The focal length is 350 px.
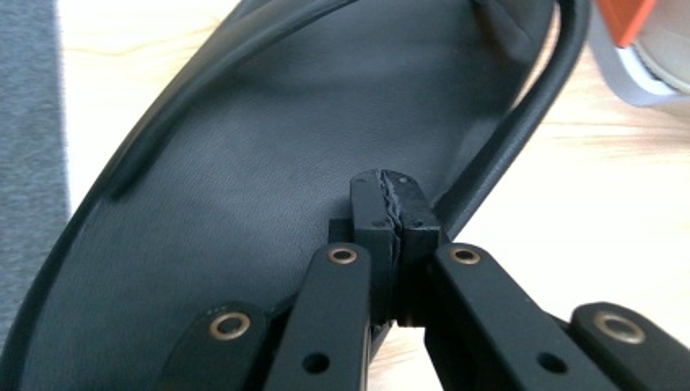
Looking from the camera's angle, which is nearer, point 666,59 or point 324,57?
point 324,57

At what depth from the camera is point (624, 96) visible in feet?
0.658

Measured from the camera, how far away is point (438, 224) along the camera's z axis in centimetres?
8.0

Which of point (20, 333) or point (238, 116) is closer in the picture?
point (20, 333)

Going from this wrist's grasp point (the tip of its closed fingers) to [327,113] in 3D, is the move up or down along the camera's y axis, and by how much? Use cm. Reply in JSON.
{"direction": "up", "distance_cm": 3.8}

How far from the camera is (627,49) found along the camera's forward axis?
0.199 m

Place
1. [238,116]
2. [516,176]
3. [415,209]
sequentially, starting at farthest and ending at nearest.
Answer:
[516,176]
[238,116]
[415,209]

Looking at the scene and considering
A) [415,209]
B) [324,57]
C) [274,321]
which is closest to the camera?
[274,321]

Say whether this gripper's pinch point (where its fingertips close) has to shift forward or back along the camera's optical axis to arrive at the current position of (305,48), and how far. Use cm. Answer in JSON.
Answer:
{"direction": "forward", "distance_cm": 2.8}

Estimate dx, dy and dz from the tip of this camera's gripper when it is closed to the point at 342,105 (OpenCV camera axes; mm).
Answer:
(-11, -42, 28)

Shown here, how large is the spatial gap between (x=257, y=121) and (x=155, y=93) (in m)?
0.037

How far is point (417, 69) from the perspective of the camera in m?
0.160

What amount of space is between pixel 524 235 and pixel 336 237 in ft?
0.351

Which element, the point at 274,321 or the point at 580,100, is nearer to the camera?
the point at 274,321

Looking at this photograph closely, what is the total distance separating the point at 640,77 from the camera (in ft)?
0.637

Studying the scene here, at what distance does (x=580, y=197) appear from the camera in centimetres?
17.3

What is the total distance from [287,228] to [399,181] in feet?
0.128

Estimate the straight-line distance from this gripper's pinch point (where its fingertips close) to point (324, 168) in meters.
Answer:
0.028

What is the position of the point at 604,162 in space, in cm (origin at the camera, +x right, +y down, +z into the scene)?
(13.8, -1.7, 18.5)

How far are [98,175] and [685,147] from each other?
0.971ft

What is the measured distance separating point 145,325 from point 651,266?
222 mm

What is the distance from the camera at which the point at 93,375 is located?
0.085m

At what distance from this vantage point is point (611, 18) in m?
0.194

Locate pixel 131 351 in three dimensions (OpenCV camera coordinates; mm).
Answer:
(-54, 40, 88)

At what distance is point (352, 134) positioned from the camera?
0.452ft

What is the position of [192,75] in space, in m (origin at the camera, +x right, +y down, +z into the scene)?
(-0.048, -0.038, 0.112)
